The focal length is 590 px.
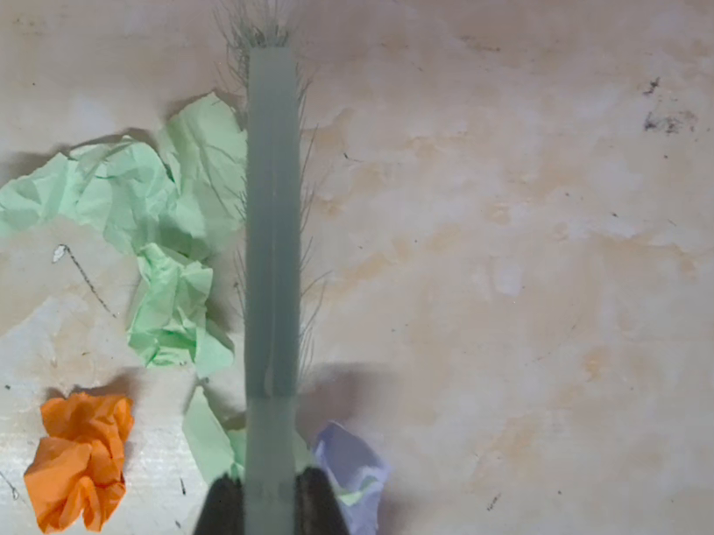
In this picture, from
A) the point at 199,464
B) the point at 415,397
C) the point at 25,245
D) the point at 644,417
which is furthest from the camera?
the point at 644,417

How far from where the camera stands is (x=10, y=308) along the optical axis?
0.718 feet

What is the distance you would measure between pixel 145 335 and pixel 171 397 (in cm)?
2.6

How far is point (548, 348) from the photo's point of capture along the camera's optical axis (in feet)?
0.935

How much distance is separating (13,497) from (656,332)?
284mm

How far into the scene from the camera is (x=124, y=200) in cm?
22.3

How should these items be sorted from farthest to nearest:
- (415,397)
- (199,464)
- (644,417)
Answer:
(644,417) → (415,397) → (199,464)

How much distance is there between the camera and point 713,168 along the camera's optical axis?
0.960 feet

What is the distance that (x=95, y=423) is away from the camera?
22.6cm

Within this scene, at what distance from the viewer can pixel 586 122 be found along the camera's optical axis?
0.272 meters

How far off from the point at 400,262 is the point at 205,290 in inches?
3.27

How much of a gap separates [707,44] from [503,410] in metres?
0.180

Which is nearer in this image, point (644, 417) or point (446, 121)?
point (446, 121)

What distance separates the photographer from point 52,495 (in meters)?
0.219

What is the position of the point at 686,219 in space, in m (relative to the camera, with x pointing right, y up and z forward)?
(0.146, 0.024, 0.293)

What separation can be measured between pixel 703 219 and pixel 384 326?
0.155m

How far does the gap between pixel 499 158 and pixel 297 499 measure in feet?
0.664

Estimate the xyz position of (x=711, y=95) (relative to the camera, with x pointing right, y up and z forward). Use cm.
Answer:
(15.8, 7.6, 28.7)

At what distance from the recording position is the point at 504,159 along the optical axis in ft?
0.868

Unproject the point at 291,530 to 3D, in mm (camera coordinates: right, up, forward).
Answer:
(-10, -32, 84)

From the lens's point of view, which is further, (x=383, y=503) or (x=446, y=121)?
(x=383, y=503)

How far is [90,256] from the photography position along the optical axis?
224 millimetres

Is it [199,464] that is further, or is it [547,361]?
[547,361]
